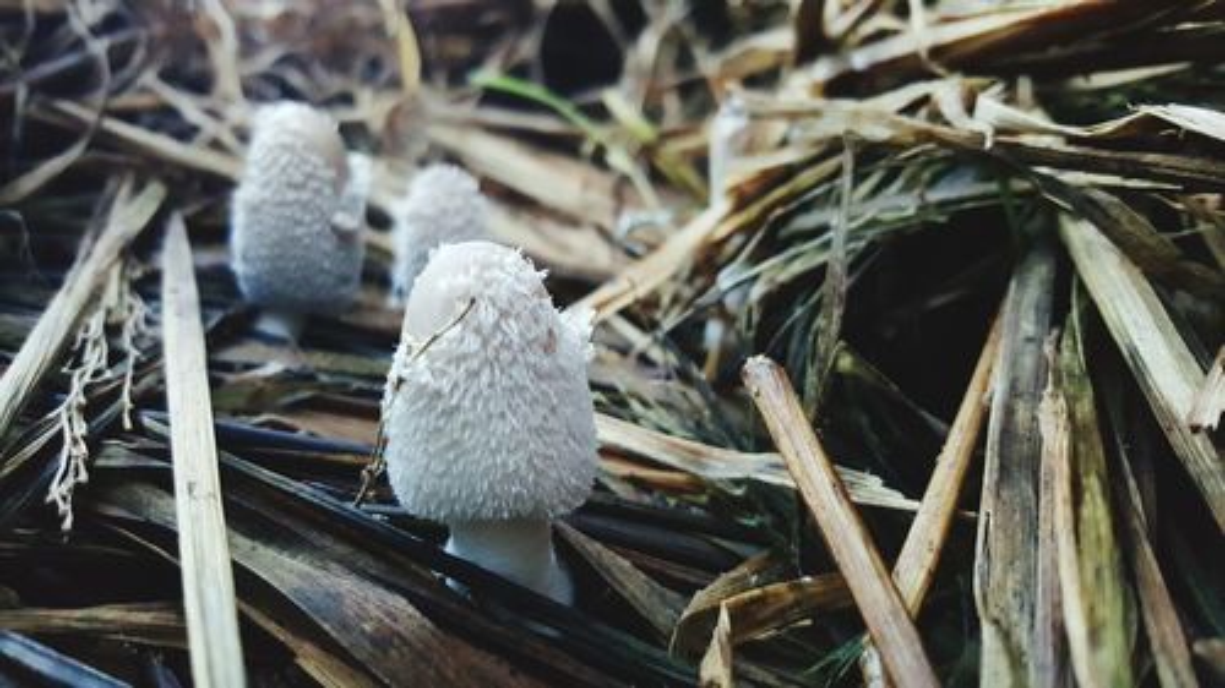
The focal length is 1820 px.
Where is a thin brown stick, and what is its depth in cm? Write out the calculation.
Position in the image: (944, 490)
Endpoints: (870, 681), (998, 319)
Apparent size = √((998 − 870)² + (681 − 319)²) = 384 px
Physical size ≈ 4.6 cm
Distance = focal length × physical size ÷ apparent size = 1820 × 4.6 ÷ 384 = 21.8 cm
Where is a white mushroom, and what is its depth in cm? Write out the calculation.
Position in the image: (491, 412)
Endpoints: (469, 243), (515, 581)
Apparent size = √((515 − 469)² + (581 − 243)²) = 341 px
Physical size ≈ 4.0 cm
Distance = focal length × physical size ÷ apparent size = 1820 × 4.0 ÷ 341 = 21.3 cm
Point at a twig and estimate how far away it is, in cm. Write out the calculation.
Position in the image: (839, 525)
Endpoints: (753, 358), (922, 684)
Apparent size = √((922 − 753)² + (684 − 358)²) = 367 px
Physical size ≈ 4.3 cm
Distance = focal length × physical size ÷ apparent size = 1820 × 4.3 ÷ 367 = 21.3 cm
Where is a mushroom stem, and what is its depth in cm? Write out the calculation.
Position in the image: (515, 554)
Endpoints: (452, 525), (572, 583)
Apparent size = √((572 − 452)² + (583 − 525)²) = 133 px
Physical size ≈ 1.7 cm
Distance = focal length × physical size ÷ apparent size = 1820 × 1.7 ÷ 133 = 23.3 cm
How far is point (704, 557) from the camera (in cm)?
23.5
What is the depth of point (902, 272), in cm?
27.0
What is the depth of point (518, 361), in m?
0.215
